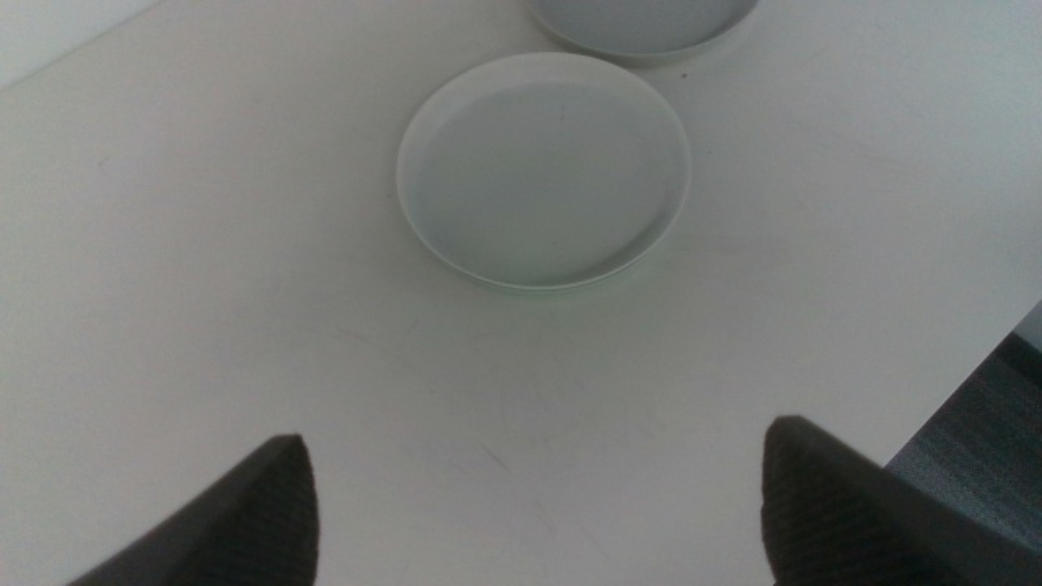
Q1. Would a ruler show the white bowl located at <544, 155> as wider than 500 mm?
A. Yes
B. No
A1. B

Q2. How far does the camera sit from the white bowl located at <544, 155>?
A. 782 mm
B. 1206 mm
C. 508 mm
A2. C

